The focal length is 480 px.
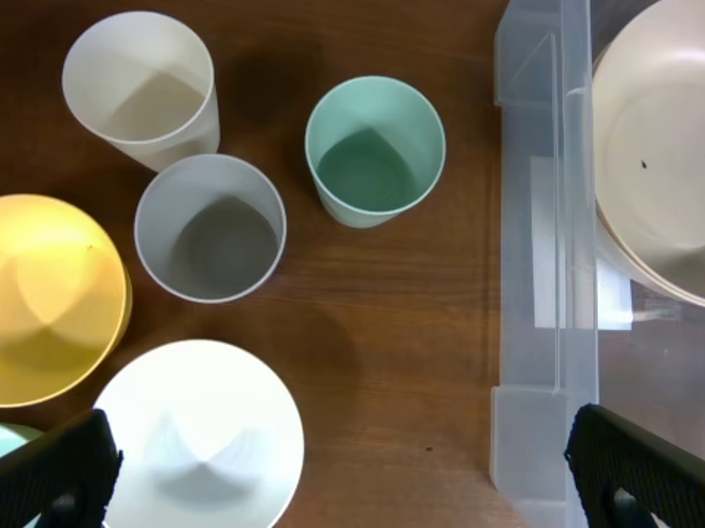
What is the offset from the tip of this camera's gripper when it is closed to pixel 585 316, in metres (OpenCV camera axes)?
(0.100, -0.012, 0.107)

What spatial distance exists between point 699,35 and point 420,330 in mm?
272

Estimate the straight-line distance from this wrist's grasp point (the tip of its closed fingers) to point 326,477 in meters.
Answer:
0.237

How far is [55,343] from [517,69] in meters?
0.378

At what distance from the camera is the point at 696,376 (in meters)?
0.339

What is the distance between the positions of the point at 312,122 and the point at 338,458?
21.0 centimetres

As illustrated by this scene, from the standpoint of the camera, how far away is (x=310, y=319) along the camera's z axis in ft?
1.059

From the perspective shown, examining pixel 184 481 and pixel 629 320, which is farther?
pixel 629 320

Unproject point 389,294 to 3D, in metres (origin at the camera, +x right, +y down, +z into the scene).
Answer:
(0.026, 0.021, 0.330)

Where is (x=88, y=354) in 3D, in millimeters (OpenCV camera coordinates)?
(-169, 58, 303)

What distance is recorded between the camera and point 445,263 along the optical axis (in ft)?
1.105

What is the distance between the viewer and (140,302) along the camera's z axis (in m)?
0.314

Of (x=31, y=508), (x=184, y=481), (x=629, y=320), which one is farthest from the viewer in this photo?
(x=629, y=320)

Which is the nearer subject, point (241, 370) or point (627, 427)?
point (627, 427)

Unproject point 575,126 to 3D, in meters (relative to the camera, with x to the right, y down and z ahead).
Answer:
(0.100, -0.062, 0.215)

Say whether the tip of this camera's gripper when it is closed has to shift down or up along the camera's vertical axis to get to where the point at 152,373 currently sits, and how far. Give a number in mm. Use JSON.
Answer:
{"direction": "down", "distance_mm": 30}

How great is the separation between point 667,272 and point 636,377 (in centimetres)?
7.7

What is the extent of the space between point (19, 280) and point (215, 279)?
0.126 meters

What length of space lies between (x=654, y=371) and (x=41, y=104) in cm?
47.1

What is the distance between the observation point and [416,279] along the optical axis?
0.333 m

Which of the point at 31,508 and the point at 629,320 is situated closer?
the point at 31,508

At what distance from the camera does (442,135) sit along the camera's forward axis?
0.256 metres

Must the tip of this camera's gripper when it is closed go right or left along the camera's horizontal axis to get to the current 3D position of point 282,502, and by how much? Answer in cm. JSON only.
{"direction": "left", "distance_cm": 3.8}

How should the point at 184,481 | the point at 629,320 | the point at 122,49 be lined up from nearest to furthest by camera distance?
the point at 122,49
the point at 184,481
the point at 629,320

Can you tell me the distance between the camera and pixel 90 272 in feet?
1.022

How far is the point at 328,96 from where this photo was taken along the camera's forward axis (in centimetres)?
25.6

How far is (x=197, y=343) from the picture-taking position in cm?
26.8
